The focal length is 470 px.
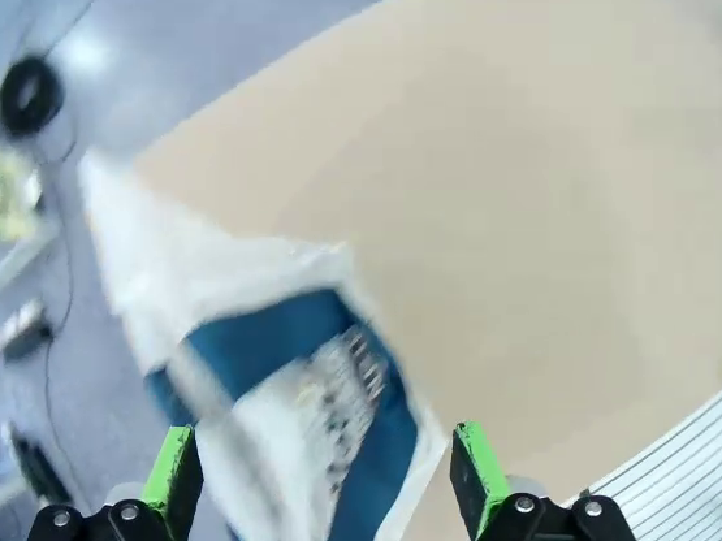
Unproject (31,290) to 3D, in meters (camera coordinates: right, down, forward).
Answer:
(-1.262, 0.059, 1.495)

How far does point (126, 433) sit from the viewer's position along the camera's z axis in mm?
1453

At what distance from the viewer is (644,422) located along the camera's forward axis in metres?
0.436

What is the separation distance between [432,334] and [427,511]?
0.208m

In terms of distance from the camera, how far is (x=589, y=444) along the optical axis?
44.9 cm

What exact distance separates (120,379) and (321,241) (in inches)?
51.03

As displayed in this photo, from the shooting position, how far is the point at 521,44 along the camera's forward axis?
1.427 ft

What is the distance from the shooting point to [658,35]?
402 millimetres

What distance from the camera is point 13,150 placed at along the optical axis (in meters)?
1.416

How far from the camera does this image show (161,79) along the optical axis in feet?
4.176

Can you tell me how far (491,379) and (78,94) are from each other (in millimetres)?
1581

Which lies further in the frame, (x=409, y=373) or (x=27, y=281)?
(x=27, y=281)

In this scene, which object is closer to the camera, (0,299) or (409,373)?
(409,373)

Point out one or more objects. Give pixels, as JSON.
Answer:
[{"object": "blurred bag", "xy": [285, 402]}]

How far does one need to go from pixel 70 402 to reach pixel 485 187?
5.607 ft

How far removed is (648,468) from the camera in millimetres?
441

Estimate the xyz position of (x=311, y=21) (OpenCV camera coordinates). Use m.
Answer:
(-0.141, -0.704, 1.197)
